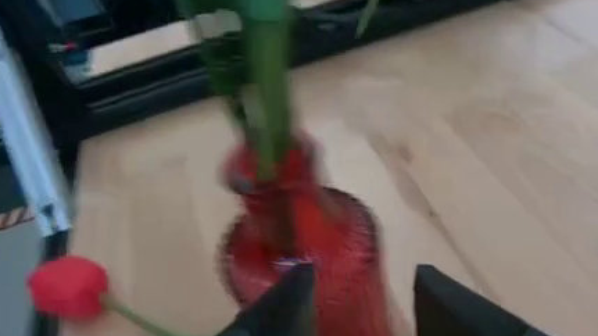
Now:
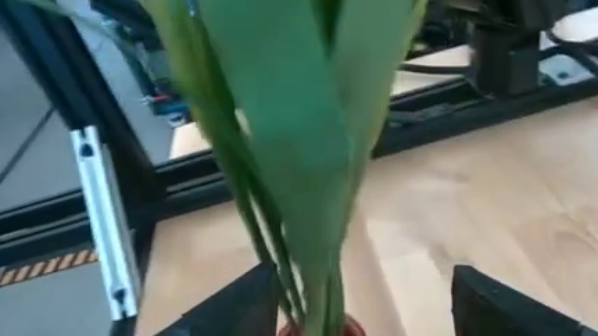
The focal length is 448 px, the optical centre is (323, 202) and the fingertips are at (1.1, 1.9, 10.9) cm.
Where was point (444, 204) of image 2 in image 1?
[381, 100]
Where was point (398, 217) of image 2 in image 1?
[338, 114]
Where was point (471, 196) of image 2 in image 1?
[405, 91]
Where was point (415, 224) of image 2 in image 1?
[354, 118]
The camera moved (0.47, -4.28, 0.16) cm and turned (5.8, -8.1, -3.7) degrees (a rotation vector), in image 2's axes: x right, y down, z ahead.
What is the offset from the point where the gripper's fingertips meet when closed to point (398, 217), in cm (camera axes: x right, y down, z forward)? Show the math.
Same point in image 1: (338, 114)
Lens distortion: small
Without the rotation = (338, 114) rotated by (-5.8, 8.1, 3.7) degrees = (406, 163)
Disparity in y = 163 - 217 = -54 px
Pixels from centre = 163 - 202 = -39 px
Depth = (focal length * move down - pixels from centre * move ahead) / disparity = (448 * (-4.28) - (-39) * 0.16) / (-54) = (-1917.44 - (-6.24)) / (-54) = -1911.2 / (-54) = 35.4 cm
Right of the camera = (x - centre x) * depth / focal length = (398 - 323) * 35.4 / 448 = 5.9 cm
Down from the camera = (y - centre y) * depth / focal length = (217 - 202) * 35.4 / 448 = 1.2 cm
Offset = (right, down, depth) - fingertips = (5.9, 1.2, 35.4) - (1.1, 1.9, 10.9) = (4.8, -0.7, 24.5) cm
Is that point where the fingertips would close? no
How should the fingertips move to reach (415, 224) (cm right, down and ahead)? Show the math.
Same point in image 1: (354, 118)
Lens distortion: small
Without the rotation = (354, 118) rotated by (-5.8, 8.1, 3.7) degrees = (422, 167)
Disparity in y = 167 - 224 = -57 px
Pixels from centre = 167 - 202 = -35 px
Depth = (focal length * move down - pixels from centre * move ahead) / disparity = (448 * (-4.28) - (-35) * 0.16) / (-57) = (-1917.44 - (-5.6)) / (-57) = -1911.84 / (-57) = 33.5 cm
Right of the camera = (x - centre x) * depth / focal length = (415 - 323) * 33.5 / 448 = 6.9 cm
Down from the camera = (y - centre y) * depth / focal length = (224 - 202) * 33.5 / 448 = 1.6 cm
Offset = (right, down, depth) - fingertips = (6.9, 1.6, 33.5) - (1.1, 1.9, 10.9) = (5.8, -0.3, 22.6) cm
Is that point where the fingertips would close? no
